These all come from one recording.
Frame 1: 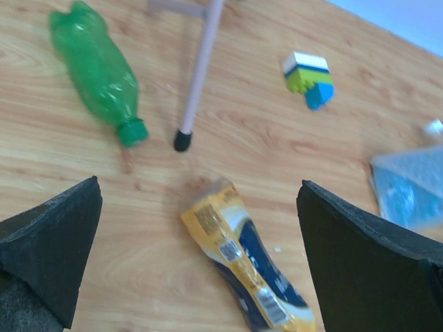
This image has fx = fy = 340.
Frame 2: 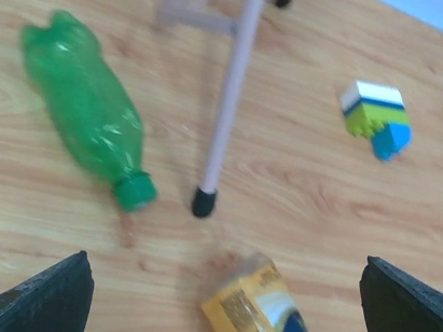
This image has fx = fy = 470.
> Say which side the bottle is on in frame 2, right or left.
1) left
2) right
1
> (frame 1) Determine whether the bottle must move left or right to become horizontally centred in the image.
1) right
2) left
1
